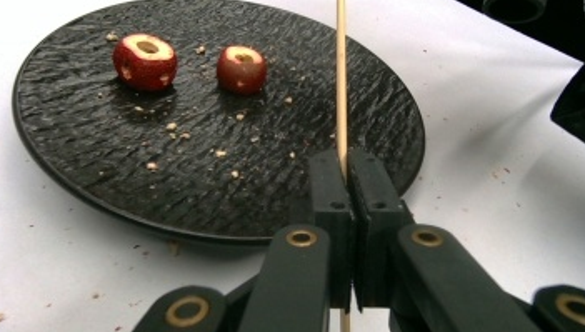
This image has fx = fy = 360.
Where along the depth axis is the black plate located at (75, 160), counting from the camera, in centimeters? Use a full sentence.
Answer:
The black plate located at (75, 160) appears at a camera distance of 14.2 cm.
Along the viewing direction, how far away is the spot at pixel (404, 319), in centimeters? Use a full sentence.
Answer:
The spot at pixel (404, 319) is at a depth of 7.2 cm.
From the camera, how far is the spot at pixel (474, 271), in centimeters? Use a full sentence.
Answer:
From where the picture was taken, the spot at pixel (474, 271) is about 6.0 cm away.
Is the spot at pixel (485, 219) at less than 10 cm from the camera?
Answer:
no
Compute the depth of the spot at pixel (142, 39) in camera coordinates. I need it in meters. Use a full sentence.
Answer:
The estimated depth of the spot at pixel (142, 39) from the camera is 0.193 m.
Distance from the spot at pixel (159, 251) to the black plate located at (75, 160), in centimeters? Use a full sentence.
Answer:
The actual distance between the black plate located at (75, 160) and the spot at pixel (159, 251) is close to 4.7 cm.
